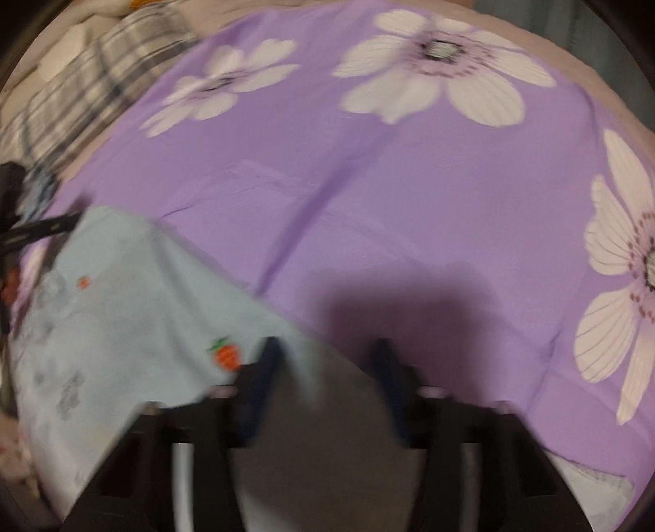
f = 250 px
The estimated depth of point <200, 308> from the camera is 0.087 meters.
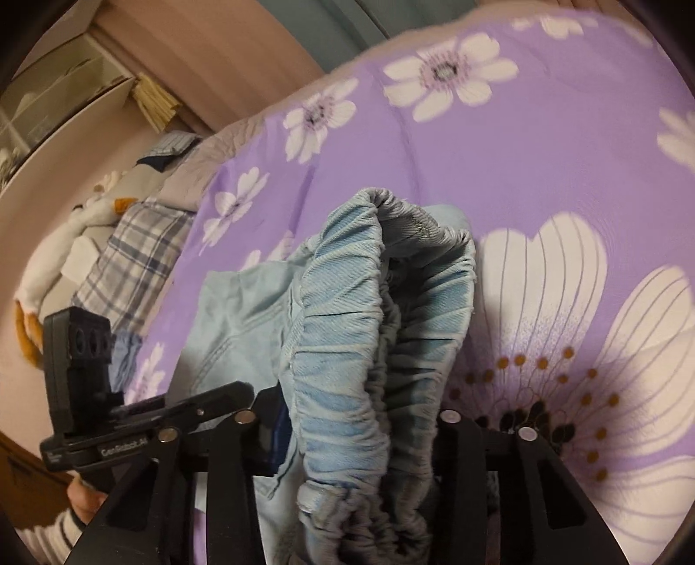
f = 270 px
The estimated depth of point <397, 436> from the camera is 0.076 meters.
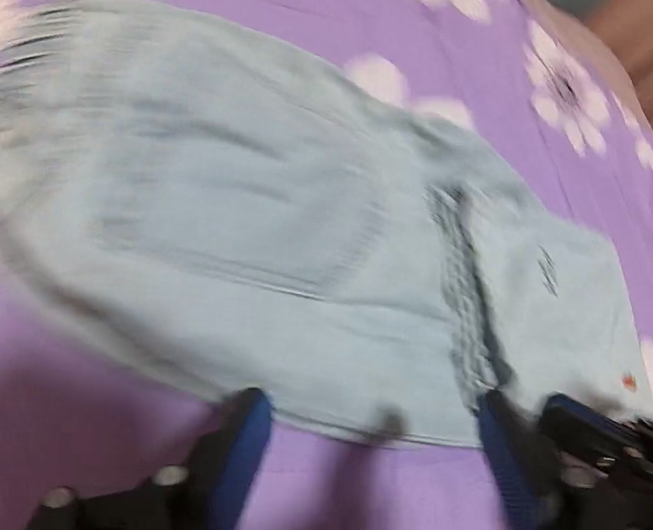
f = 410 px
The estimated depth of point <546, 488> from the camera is 0.064 meters.
